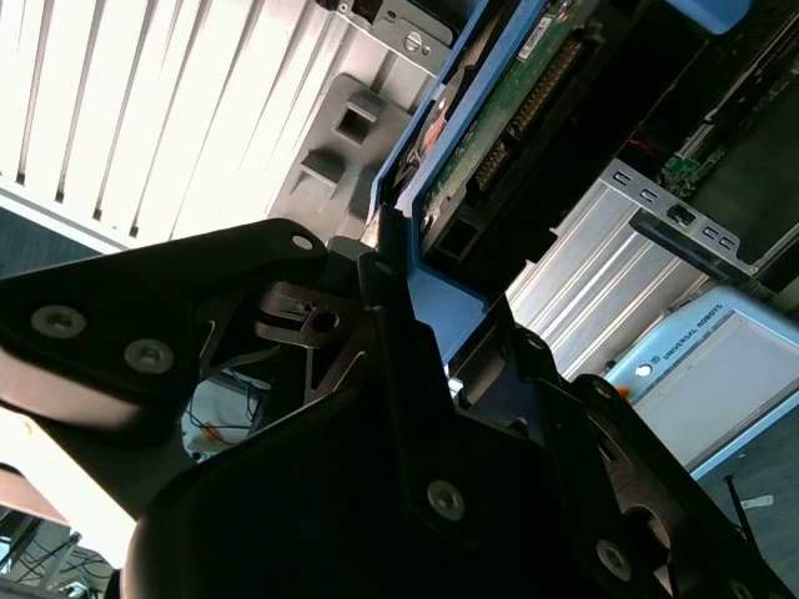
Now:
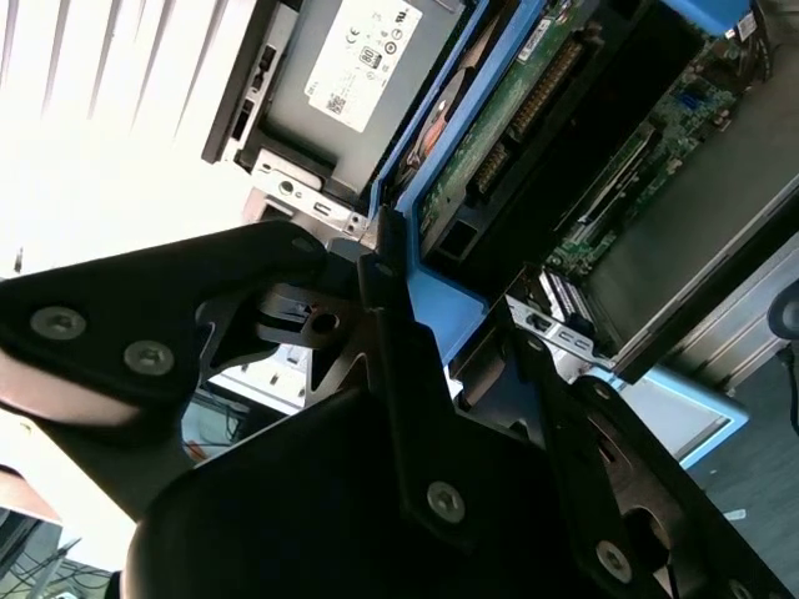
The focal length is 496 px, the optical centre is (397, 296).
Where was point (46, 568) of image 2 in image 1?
[56, 556]
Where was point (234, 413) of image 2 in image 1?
[255, 391]
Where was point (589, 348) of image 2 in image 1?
[734, 247]
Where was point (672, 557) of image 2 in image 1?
on the gripper
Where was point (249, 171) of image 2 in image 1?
[369, 20]
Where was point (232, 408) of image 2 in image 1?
[254, 386]
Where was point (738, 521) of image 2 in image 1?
[763, 507]
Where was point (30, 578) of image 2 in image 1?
[39, 567]
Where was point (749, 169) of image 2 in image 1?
out of view
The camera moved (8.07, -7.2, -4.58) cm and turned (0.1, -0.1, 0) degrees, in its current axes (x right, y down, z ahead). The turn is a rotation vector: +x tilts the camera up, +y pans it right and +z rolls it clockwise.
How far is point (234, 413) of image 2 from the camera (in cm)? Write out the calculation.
Same point in image 1: (255, 391)
Lens distortion: small
Without the rotation = (255, 391) rotated by (-0.1, 0.1, 0) degrees = (256, 392)
Shift in x = 256 - 234 = 22 px
Pixels from centre = 256 - 397 = -141 px
Depth = (focal length * move right - pixels from centre * move ahead) / shift = (496 * 8.07 - (-141) * (-4.58)) / 22 = (4002.72 - 645.78) / 22 = 3356.94 / 22 = 152.6 cm
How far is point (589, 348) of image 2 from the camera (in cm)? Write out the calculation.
Same point in image 1: (734, 247)
Lens distortion: small
Without the rotation = (734, 247) rotated by (-0.1, 0.1, 0) degrees = (735, 248)
Shift in x = 735 - 589 = 146 px
Pixels from centre = 735 - 397 = 338 px
Depth = (focal length * move right - pixels from centre * move ahead) / shift = (496 * 8.07 - 338 * (-4.58)) / 146 = (4002.72 - (-1548.04)) / 146 = 5550.76 / 146 = 38.0 cm
